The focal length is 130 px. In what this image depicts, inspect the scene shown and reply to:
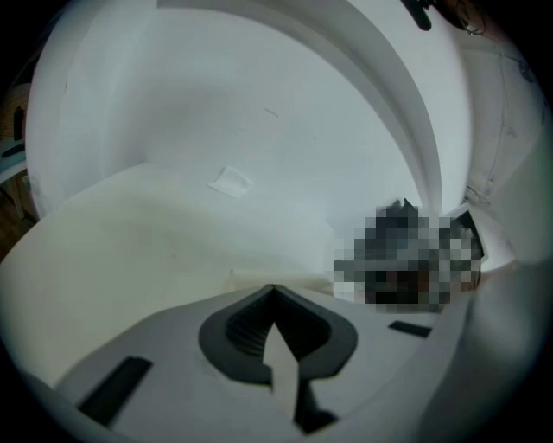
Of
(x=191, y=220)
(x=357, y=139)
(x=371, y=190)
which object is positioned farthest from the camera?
(x=371, y=190)

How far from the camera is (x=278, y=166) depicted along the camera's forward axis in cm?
44.5

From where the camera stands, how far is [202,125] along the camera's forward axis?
1.025ft

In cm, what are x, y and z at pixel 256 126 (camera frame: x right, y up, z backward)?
(-6.4, 29.8, -35.6)

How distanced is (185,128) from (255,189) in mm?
310

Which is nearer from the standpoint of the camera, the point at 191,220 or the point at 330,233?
the point at 191,220

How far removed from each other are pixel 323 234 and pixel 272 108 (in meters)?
0.477

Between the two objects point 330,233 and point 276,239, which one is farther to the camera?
point 330,233

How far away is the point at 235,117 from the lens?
325 mm

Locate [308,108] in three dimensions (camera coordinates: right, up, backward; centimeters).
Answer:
(10.9, 38.1, -35.2)

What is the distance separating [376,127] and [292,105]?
0.408m

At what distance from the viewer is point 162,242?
0.549 ft

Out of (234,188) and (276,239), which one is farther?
(234,188)

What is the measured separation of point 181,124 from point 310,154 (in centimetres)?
44.9

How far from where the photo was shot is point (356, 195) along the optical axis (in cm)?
60.9

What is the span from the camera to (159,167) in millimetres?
323

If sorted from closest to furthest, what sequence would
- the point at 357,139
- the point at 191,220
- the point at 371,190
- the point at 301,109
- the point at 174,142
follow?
the point at 191,220
the point at 174,142
the point at 301,109
the point at 357,139
the point at 371,190

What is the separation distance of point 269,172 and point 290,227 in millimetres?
210

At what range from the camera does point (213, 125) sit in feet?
1.053

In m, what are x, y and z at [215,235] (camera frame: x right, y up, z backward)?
(-0.118, -0.028, -0.237)

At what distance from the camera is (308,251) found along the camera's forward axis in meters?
0.362

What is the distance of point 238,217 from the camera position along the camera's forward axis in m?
0.311

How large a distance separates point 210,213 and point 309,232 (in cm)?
31.7
